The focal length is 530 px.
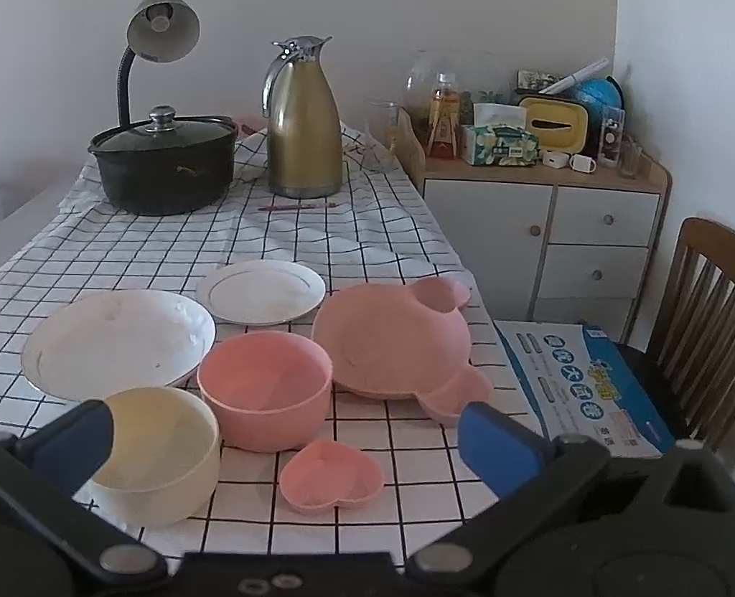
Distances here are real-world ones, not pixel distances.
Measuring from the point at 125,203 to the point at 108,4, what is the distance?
2.213 ft

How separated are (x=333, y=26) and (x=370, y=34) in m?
0.095

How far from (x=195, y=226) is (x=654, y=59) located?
3.745 ft

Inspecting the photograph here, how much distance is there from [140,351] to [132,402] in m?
0.140

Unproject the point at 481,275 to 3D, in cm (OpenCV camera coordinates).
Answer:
(25.5, -5.0, 117.2)

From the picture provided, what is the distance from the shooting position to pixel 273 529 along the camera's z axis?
36.2cm

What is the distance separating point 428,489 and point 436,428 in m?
0.073

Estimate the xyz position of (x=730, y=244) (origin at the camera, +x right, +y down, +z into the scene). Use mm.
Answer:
(722, -96, 872)

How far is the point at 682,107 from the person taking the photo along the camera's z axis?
1.019 metres

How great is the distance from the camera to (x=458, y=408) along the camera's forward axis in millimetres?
478

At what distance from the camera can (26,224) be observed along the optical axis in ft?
2.689

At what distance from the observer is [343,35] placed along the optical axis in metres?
1.210

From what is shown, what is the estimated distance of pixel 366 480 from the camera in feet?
1.305

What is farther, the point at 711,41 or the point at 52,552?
the point at 711,41

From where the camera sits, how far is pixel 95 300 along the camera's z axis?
552 mm

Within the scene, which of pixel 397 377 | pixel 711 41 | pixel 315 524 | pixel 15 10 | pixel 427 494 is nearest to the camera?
pixel 315 524

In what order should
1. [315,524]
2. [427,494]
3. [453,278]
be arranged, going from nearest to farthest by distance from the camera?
[315,524], [427,494], [453,278]

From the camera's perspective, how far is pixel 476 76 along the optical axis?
1.281 meters

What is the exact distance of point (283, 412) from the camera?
0.394m

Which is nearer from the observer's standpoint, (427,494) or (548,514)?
(548,514)

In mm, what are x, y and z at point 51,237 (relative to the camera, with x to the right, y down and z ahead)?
(-514, -98, 762)

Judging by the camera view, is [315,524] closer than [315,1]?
Yes

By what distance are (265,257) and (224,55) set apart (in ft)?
2.439
